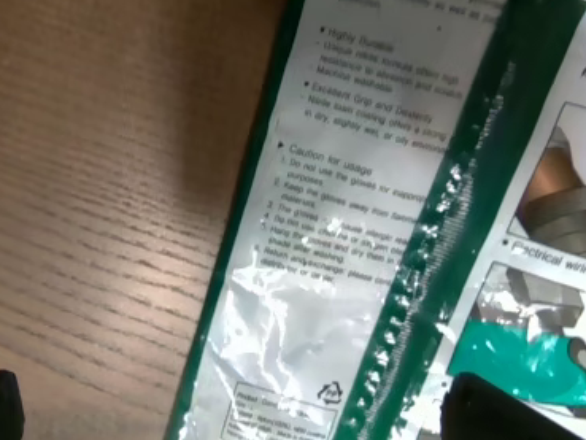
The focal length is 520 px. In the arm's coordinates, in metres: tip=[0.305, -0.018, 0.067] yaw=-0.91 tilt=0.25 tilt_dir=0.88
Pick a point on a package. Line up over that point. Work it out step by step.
Package: pixel (431, 218)
Spot straight below the gripper: (237, 278)
Gap right in the picture: about 0.056 m
Gap up in the picture: about 0.022 m
Picture right, in the arm's axes = (cos(yaw), sin(yaw)) = (cos(-0.91), sin(-0.91)) = (0.614, -0.790)
Picture up, in the arm's axes = (-sin(yaw), cos(yaw)) = (0.790, 0.614)
Move = gap right * picture right + gap up * picture up = 0.056 * (0.614, -0.790) + 0.022 * (0.790, 0.614) = (0.052, -0.031) m
Goal = tip + move = (0.305, -0.018) + (0.052, -0.031) = (0.357, -0.049) m
Distance to move = sqrt(0.052^2 + (-0.031)^2) = 0.061 m
Lined up before moving (within 0.02 m)? 0.061 >= 0.02, so no
